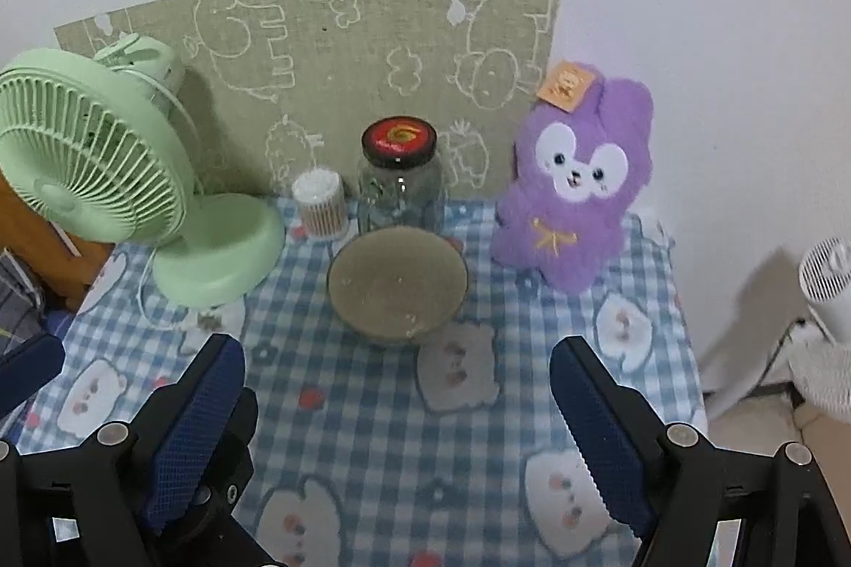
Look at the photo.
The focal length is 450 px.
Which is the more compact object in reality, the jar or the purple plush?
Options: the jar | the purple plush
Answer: the jar
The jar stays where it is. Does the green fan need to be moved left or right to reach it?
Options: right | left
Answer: right
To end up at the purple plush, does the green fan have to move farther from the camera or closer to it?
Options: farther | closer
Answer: farther
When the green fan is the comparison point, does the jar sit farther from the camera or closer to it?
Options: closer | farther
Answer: farther
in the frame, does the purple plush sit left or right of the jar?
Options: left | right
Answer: right
